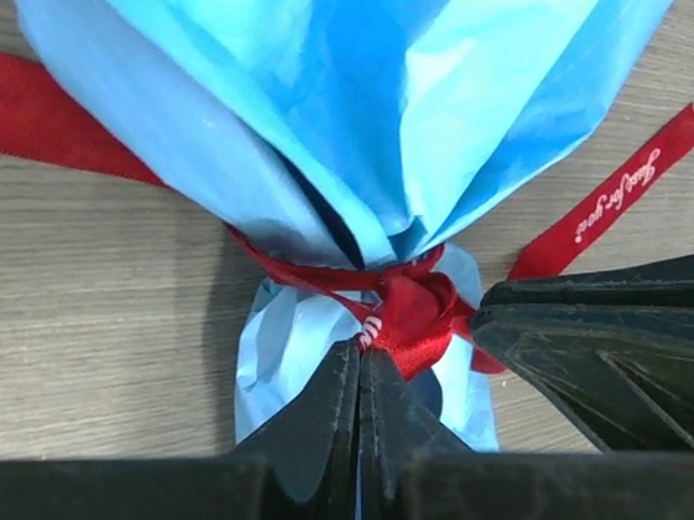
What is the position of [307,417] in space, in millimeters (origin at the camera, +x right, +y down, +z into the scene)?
(-6, 24, 96)

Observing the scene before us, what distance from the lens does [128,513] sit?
3.2 centimetres

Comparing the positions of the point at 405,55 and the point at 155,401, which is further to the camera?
the point at 155,401

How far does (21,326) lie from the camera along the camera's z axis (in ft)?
0.609

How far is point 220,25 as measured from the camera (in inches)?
6.11

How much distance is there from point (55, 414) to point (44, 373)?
1.4 centimetres

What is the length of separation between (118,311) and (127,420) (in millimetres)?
38

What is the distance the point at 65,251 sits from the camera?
18.7 cm

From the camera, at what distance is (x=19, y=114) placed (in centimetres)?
17.2

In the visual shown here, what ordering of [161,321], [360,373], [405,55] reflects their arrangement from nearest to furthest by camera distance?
[360,373], [405,55], [161,321]

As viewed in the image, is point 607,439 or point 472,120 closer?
point 472,120

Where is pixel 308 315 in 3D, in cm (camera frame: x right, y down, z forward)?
(-1.2, 1.7, 19.5)

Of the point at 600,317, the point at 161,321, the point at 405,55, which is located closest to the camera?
the point at 405,55

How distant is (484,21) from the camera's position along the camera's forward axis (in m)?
0.140

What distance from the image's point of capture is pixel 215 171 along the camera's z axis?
6.08 inches

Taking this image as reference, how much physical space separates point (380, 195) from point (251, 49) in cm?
4.9

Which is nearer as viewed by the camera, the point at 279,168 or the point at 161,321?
the point at 279,168

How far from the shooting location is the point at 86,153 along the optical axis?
0.183m

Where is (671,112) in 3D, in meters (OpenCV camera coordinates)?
(0.175, -0.079, 0.337)

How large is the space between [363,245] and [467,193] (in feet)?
0.122

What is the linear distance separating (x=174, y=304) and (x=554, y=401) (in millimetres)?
124

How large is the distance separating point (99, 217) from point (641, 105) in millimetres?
268

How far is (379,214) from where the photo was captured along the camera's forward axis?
16.8cm
